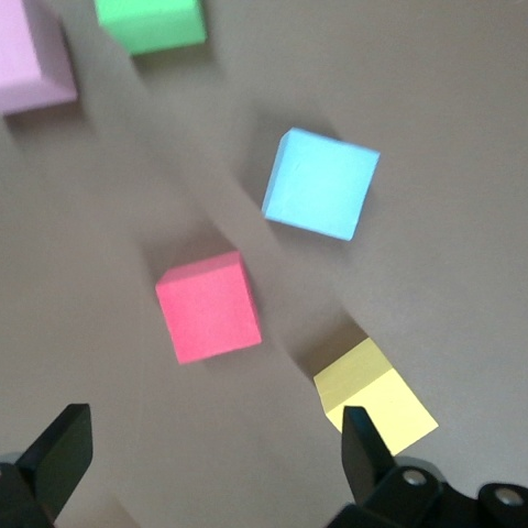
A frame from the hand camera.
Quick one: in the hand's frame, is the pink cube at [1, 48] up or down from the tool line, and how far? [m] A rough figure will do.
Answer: Move 0.19m up.
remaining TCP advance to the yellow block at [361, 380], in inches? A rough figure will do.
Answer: 6in ahead.
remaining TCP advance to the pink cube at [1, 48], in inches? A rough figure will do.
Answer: 5in ahead.
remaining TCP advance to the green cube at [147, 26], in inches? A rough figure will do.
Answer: 5in ahead.
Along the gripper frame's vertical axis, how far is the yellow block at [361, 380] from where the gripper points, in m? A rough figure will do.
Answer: You'd move 0.03m down.
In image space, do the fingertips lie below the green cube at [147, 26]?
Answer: Yes.
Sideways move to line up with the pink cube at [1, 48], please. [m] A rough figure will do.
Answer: Probably 0.14m left.
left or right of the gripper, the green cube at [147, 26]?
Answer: Left, as far as I can tell.
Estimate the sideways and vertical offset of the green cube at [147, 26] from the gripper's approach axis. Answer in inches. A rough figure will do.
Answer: Go 2in left and 8in up.
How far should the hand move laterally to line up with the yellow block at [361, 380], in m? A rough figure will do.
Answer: 0.10m right, roughly.
